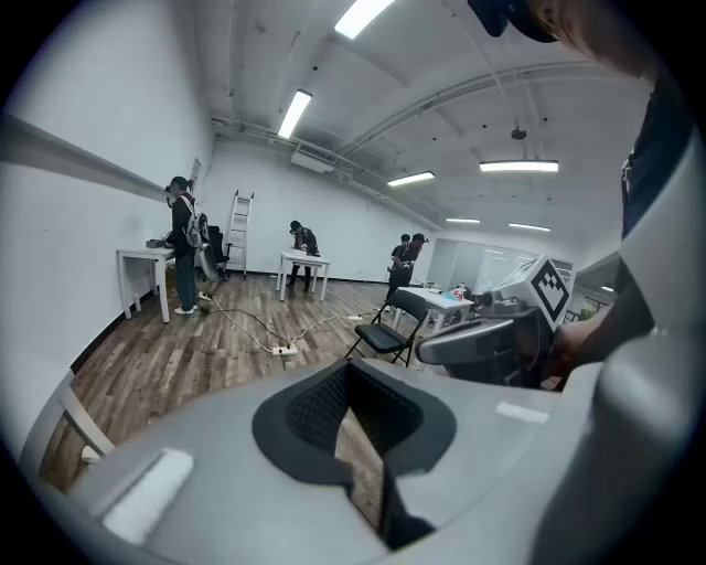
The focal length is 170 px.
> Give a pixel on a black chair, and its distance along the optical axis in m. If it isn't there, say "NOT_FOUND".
(388, 332), 1.54 m
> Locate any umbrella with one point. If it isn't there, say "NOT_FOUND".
NOT_FOUND
